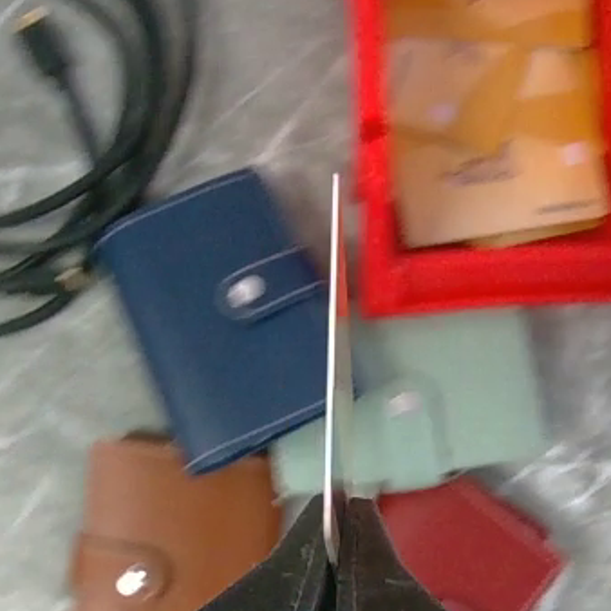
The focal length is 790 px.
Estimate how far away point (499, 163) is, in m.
0.324
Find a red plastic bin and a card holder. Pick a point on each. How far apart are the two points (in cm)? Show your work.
Red plastic bin: pixel (599, 264), depth ~ 30.4 cm
Card holder: pixel (216, 277), depth ~ 30.0 cm
Difference across the image ~ 14.8 cm
Depth difference = 30.4 - 30.0 = 0.4 cm
Straight-line distance = sqrt(difference across the image**2 + depth difference**2) = sqrt(14.8**2 + 0.4**2) = 14.8 cm
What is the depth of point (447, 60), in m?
0.322
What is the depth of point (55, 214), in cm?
32.1
